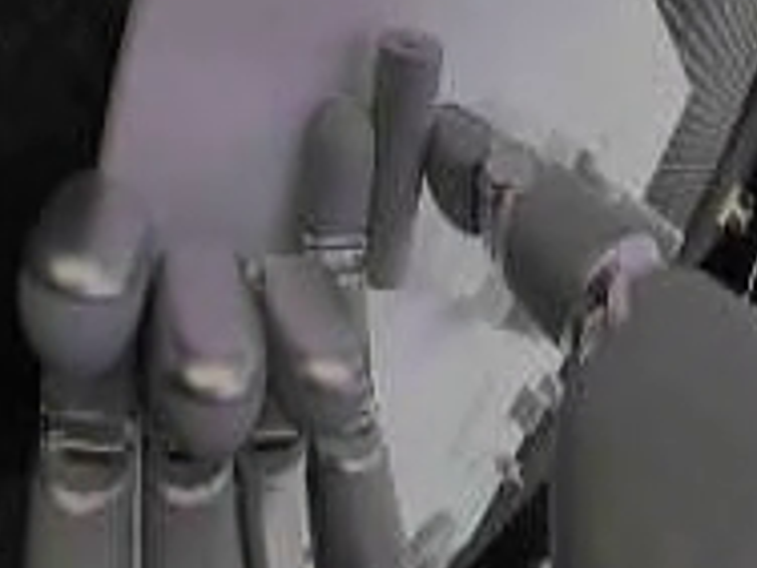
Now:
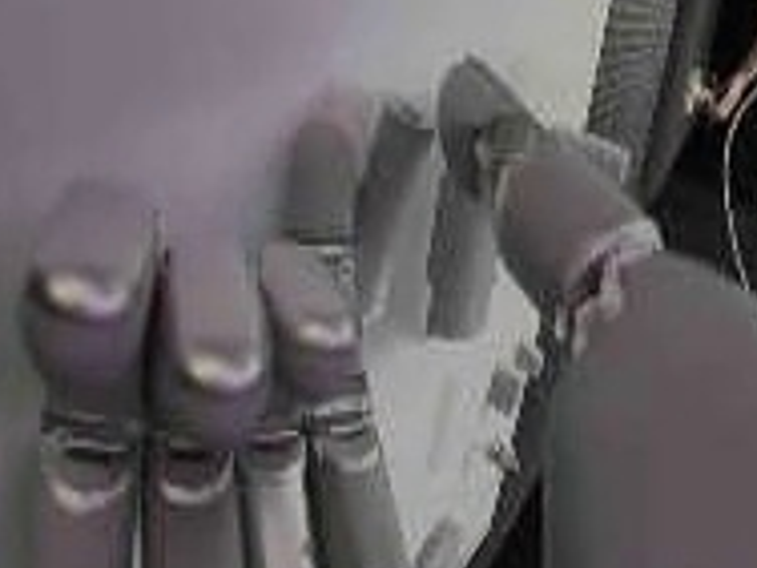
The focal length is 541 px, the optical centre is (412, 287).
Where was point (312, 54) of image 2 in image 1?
[487, 62]
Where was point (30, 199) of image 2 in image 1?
[287, 85]
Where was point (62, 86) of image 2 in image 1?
[336, 9]
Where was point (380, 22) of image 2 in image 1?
[534, 56]
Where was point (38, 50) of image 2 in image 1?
out of view
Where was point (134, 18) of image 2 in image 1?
out of view
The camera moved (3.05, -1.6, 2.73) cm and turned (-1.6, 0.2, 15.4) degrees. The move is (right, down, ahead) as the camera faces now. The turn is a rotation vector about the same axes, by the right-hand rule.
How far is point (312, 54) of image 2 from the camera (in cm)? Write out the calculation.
Match in image 1: (487, 62)
Lens distortion: too large to triangulate
Depth ~ 12.6 cm
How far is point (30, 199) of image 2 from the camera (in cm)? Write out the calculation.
Match in image 1: (287, 85)
Lens distortion: too large to triangulate
Depth ~ 7.8 cm
